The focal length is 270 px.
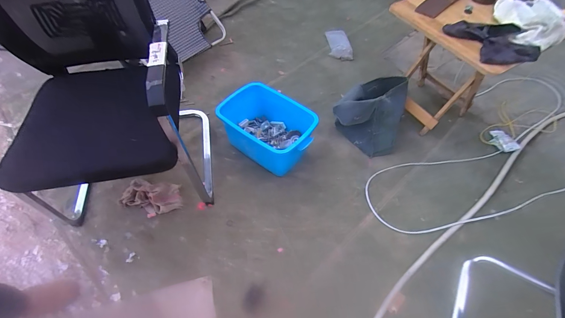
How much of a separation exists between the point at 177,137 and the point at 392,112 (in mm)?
847

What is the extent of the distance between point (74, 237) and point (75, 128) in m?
0.469

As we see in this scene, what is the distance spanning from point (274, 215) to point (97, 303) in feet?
2.217

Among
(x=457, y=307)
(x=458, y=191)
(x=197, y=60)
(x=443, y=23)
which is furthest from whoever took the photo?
(x=197, y=60)

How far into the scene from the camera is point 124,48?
1005 mm

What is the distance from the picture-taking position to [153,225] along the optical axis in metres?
1.089

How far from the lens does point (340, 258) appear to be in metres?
1.009

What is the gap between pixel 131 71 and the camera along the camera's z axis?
1.045 metres

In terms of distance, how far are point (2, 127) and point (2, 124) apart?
0.074 ft

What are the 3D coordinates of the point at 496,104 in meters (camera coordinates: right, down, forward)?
(1.086, -0.274, 1.388)

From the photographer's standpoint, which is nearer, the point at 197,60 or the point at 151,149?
the point at 151,149

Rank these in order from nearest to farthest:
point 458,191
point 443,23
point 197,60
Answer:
point 443,23, point 458,191, point 197,60

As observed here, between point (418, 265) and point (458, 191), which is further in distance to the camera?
point (458, 191)

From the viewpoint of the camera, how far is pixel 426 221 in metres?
1.084

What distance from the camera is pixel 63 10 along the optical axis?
2.699ft

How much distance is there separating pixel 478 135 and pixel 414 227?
2.003ft

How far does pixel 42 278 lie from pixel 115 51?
86.3 centimetres

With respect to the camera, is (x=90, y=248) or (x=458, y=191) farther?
(x=458, y=191)

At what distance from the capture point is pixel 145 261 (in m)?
1.005

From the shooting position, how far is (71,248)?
1.038 meters

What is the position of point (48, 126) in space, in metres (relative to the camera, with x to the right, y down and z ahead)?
(-0.733, -0.102, 0.858)

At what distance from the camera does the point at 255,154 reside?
1.204 metres

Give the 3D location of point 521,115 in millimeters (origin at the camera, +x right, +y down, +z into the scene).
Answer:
(1184, -217, 1359)
